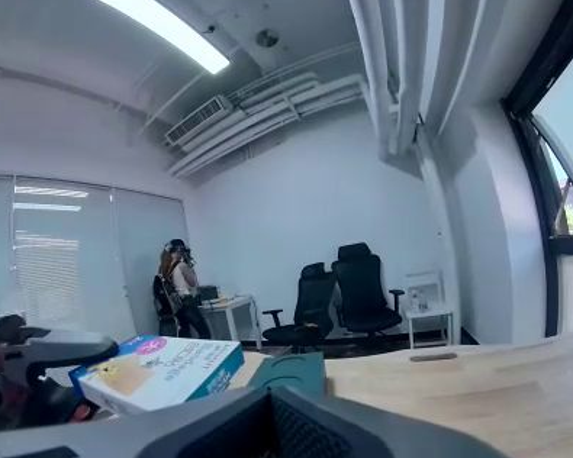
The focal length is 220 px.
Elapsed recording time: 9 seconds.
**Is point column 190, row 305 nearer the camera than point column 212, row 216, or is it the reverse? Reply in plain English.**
Weighing point column 190, row 305 against point column 212, row 216 for camera distance, the nearer is point column 190, row 305.

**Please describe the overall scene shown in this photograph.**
The photograph shows a pale-walled room with exposed pipes and a bright strip light overhead, viewed from above a light wooden surface holding a printed box. In the background, a person stands beside a small white table, and two high-backed office chairs are placed near the wall. A dark-framed window is visible at the right, and glass panels line the left side.

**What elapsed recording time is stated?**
9 seconds

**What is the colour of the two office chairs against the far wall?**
Black

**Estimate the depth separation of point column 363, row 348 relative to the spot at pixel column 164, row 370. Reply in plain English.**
Taking the spot at pixel column 164, row 370 as the reference, point column 363, row 348 is farther away by 1.89 meters.

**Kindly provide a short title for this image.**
Gripper's View of an Office Room

